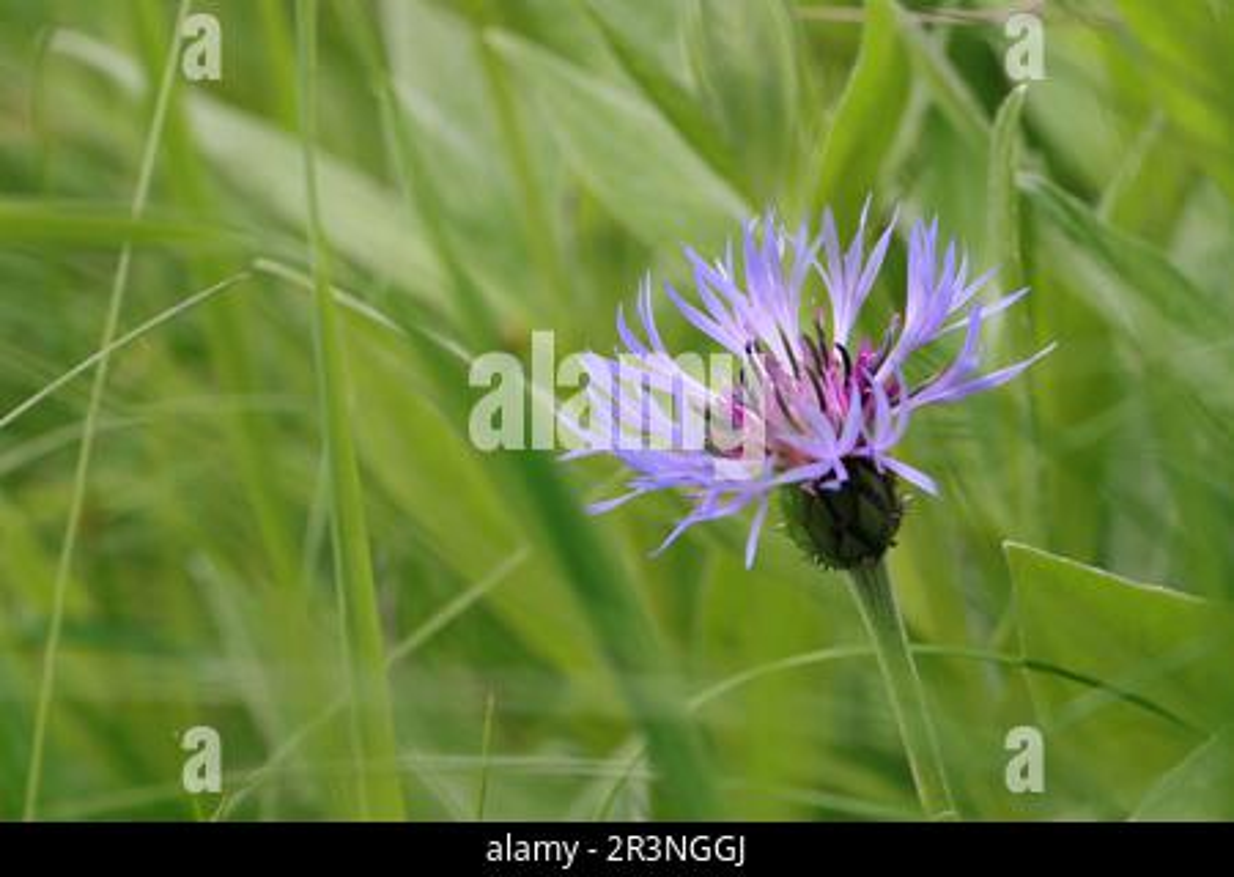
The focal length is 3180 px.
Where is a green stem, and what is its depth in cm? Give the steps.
Pixel: (903, 686)
Opposite edges: (867, 568), (944, 818)
Apparent span = √((944 - 867)² + (818 - 568)²) = 262 px
True span ≈ 3.0 cm
Depth = focal length × true span / apparent span = 3180 × 3.0 / 262 = 36.4 cm
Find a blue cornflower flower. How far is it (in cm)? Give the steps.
Pixel: (791, 385)
Opposite edges: (571, 456), (1026, 291)
Apparent span = √((1026 - 571)² + (456 - 291)²) = 484 px
True span ≈ 5.7 cm
Depth = focal length × true span / apparent span = 3180 × 5.7 / 484 = 37.5 cm
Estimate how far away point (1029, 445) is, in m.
0.465
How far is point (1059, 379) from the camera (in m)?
0.499
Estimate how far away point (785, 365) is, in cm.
37.7
